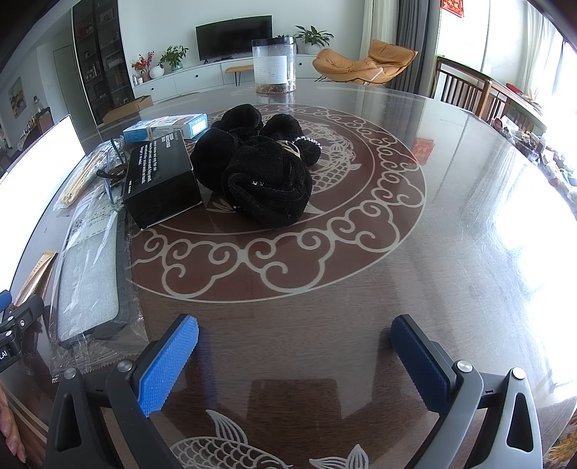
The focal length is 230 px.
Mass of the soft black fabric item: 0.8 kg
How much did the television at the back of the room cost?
The photo can't show what the television cost.
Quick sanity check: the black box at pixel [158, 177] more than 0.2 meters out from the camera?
no
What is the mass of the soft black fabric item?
The soft black fabric item has a mass of 0.8 kg.
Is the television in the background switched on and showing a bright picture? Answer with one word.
No
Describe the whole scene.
A glossy brown table with pale decorative patterns fills most of the view, with a black box, a soft black fabric item and a few other objects on its left side. Behind it is a bright room with a television on a white cabinet, some plants and a tan lounge chair. Dark gripper fingers show at the bottom of the picture.
